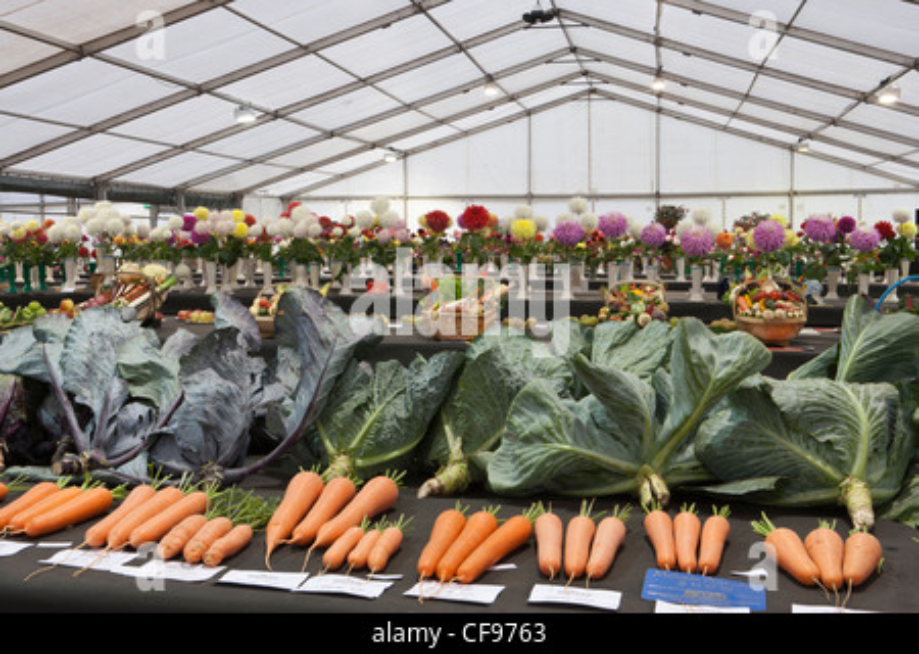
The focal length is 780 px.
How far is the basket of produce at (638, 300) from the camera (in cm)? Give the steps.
Endpoints: (599, 310), (669, 309)
Actual span ≈ 26.0 cm
Span in pixels = sqrt((669 - 599)^2 + (310 - 309)^2) = 70 px
Depth = focal length * actual span / span in pixels = 780 * 26.0 / 70 = 289.7 cm
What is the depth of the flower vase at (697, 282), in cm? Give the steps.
Endpoints: (697, 264), (696, 301)
Actual span ≈ 20.1 cm
Span in pixels = sqrt((697 - 696)^2 + (301 - 264)^2) = 37 px
Depth = focal length * actual span / span in pixels = 780 * 20.1 / 37 = 423.7 cm
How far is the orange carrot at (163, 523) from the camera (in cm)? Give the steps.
Endpoints: (129, 544), (207, 496)
Actual span ≈ 14.2 cm
Span in pixels = sqrt((207 - 129)^2 + (544 - 496)^2) = 92 px
Depth = focal length * actual span / span in pixels = 780 * 14.2 / 92 = 120.4 cm
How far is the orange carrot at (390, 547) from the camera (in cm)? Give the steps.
Endpoints: (403, 515), (370, 573)
Actual span ≈ 9.5 cm
Span in pixels = sqrt((403 - 370)^2 + (573 - 515)^2) = 67 px
Depth = focal length * actual span / span in pixels = 780 * 9.5 / 67 = 110.6 cm
